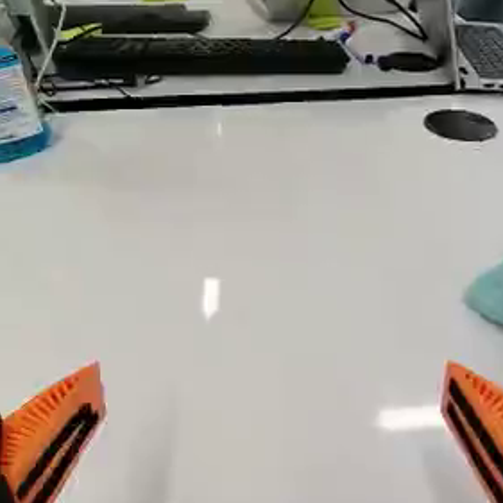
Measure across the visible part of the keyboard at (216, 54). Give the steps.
True size ≈ 44.3 cm
Opposite edges: (54, 58), (344, 51)
Apparent size = √((344 − 54)² + (58 − 51)²) = 290 px
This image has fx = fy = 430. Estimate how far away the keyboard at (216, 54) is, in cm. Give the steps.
Depth = focal length × true size ÷ apparent size = 430 × 44.3 ÷ 290 = 65.7 cm
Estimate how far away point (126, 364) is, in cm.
28.6
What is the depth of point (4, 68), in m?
0.432
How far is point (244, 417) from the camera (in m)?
0.260
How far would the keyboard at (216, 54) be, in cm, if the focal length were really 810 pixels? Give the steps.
Depth = focal length × true size ÷ apparent size = 810 × 44.3 ÷ 290 = 123.7 cm
